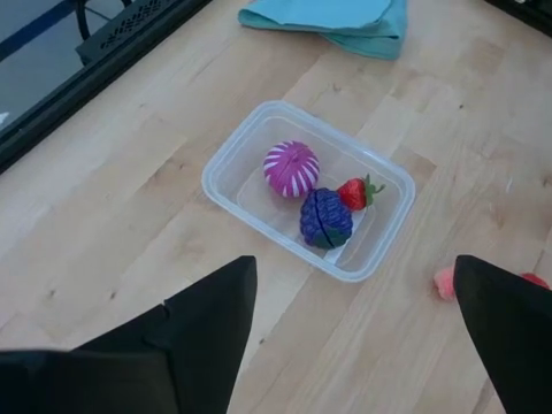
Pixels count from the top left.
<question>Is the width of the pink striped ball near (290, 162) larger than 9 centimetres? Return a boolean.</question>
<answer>False</answer>
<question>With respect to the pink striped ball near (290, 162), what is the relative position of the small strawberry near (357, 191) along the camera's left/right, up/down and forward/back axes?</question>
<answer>Right 6.4 centimetres, down 2.6 centimetres and forward 1.1 centimetres.</answer>
